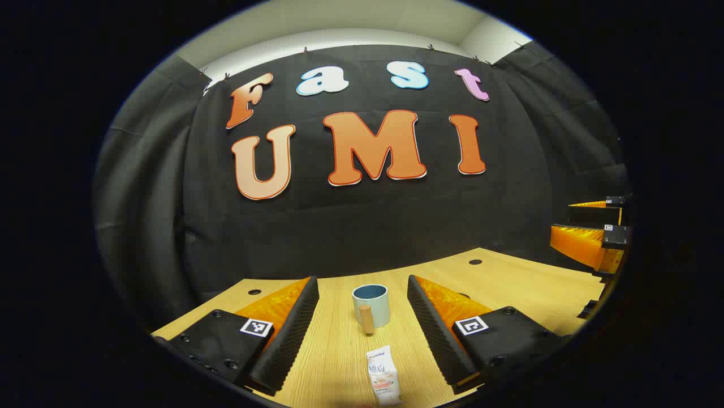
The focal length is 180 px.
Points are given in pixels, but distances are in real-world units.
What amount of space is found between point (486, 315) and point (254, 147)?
0.88 meters

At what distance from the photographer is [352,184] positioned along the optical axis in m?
0.68

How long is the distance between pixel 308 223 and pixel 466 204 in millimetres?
686

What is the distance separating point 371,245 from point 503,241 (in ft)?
2.34

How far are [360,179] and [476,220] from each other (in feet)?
1.87

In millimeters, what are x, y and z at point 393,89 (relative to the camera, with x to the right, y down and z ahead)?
(162, -655, 703)

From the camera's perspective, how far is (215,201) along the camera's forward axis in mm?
651

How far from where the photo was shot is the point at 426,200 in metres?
0.71

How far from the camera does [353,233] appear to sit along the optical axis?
708 millimetres

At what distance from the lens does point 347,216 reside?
0.70 m

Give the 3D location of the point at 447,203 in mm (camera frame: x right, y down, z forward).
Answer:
(367, -18, 711)

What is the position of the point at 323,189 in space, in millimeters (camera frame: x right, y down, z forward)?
(-145, -78, 680)

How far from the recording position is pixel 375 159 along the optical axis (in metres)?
0.68

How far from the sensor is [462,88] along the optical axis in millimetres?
718

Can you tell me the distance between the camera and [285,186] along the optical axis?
0.66 m

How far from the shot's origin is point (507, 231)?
724 mm

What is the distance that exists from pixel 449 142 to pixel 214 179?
112.9 centimetres

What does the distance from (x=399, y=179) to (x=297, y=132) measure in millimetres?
482
